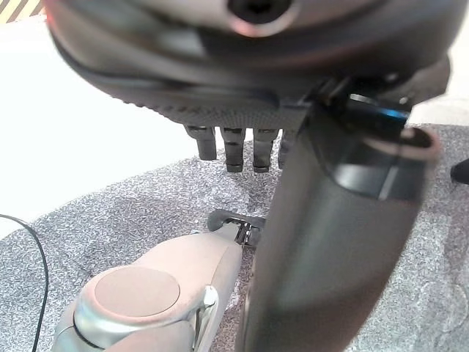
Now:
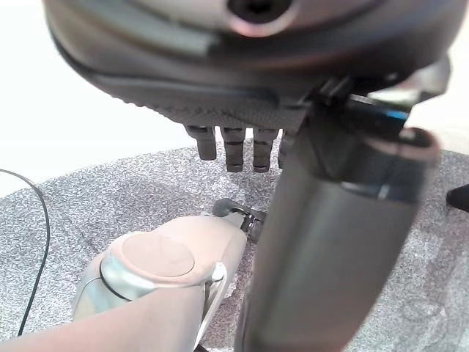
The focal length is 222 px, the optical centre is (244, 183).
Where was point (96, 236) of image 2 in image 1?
[94, 267]
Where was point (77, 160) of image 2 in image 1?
[64, 193]
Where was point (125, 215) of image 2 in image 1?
[120, 241]
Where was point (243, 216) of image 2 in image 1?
[238, 225]
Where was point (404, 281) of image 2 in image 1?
[418, 267]
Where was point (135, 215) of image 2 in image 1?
[130, 240]
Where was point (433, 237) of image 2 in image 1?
[441, 217]
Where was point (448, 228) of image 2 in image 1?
[455, 205]
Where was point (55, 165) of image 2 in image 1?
[44, 202]
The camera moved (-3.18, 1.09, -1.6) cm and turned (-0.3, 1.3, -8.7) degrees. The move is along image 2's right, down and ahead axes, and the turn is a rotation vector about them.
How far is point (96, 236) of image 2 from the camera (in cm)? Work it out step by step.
In image 1: (94, 267)
Lens distortion: small
Corrected for the turn = (94, 267) rotated by (0.3, -1.3, 8.7) degrees = (76, 243)
Disparity in x = 76 − 96 = -20 px
Pixels from centre = 76 − 244 = -168 px
Depth = (focal length × move right − pixels from centre × move ahead) ÷ disparity = (222 × (-3.18) − (-168) × (-1.6)) ÷ (-20) = (-705.96 − 268.8) ÷ (-20) = -974.76 ÷ (-20) = 48.7 cm
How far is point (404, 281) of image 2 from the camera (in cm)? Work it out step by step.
In image 1: (418, 267)
Lens distortion: small
Corrected for the turn = (418, 267) rotated by (0.3, -1.3, 8.7) degrees = (395, 289)
Disparity in x = 395 − 404 = -9 px, too small to triangulate
Depth ≈ 52.3 cm
